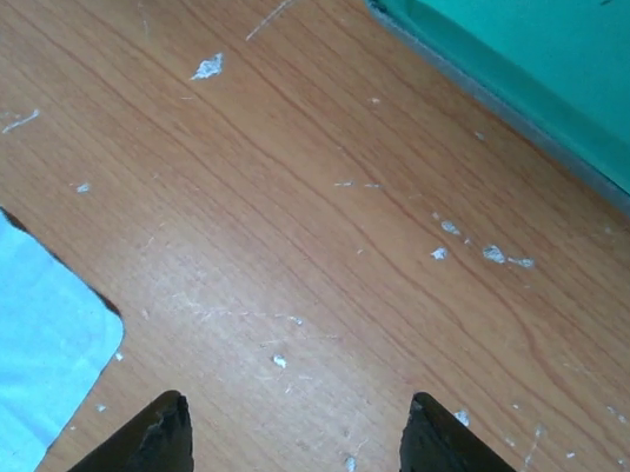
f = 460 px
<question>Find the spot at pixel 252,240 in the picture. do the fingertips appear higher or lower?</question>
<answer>lower</answer>
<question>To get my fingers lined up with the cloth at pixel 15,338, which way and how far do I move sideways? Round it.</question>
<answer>left 5 in</answer>
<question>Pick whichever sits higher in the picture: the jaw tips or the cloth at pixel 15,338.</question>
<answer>the cloth at pixel 15,338</answer>
